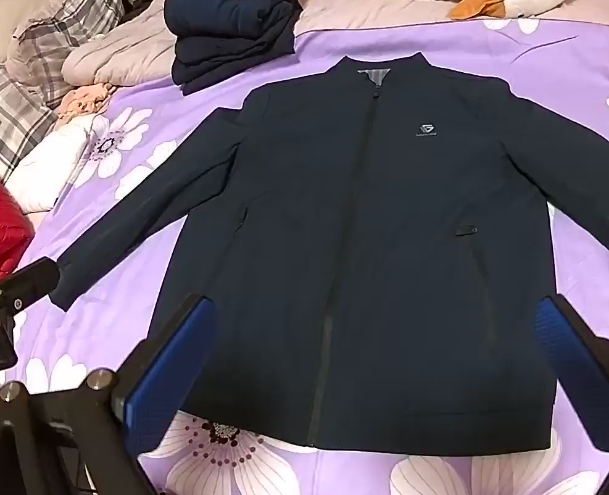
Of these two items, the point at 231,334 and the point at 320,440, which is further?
the point at 231,334

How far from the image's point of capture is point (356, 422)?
34.8cm

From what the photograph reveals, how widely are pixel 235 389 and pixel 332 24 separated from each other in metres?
0.715

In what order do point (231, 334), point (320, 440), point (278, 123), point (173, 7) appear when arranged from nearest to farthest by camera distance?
point (320, 440)
point (231, 334)
point (278, 123)
point (173, 7)

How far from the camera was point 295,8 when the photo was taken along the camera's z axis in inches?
30.45

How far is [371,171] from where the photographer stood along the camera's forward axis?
516mm

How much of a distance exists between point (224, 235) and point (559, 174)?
46.5 centimetres

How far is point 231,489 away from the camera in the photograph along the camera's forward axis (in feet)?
1.128

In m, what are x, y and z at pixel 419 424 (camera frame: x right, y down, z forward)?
(0.102, 0.176, 0.328)

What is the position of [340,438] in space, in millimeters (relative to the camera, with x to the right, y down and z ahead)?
(27, 192, 343)

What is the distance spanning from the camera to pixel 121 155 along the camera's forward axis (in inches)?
29.01

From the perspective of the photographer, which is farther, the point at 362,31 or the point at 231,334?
the point at 362,31

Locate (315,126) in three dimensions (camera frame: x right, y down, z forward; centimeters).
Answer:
(1.5, -19.9, 60.2)

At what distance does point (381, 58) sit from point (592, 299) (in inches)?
23.68

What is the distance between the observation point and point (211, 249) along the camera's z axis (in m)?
0.522

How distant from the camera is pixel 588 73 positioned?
0.509 m

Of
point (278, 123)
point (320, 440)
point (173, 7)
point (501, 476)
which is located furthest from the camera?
point (173, 7)

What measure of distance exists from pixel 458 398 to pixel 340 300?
0.168 metres

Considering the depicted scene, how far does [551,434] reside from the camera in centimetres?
27.8

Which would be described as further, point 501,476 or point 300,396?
point 300,396

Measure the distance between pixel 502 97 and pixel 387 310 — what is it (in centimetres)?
40.5

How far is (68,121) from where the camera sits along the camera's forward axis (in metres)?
0.892

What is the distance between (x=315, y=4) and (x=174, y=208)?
0.628 meters
